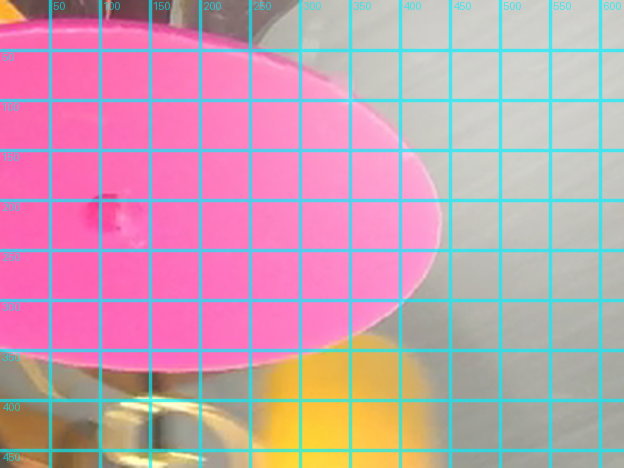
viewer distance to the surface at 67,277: 4.7 inches
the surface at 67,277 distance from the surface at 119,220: 0.5 inches
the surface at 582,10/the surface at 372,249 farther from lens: The surface at 582,10
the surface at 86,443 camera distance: 23.1 inches
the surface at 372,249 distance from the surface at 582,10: 15.7 inches
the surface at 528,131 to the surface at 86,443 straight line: 12.9 inches
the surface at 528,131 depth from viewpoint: 19.8 inches
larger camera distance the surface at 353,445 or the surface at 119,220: The surface at 353,445
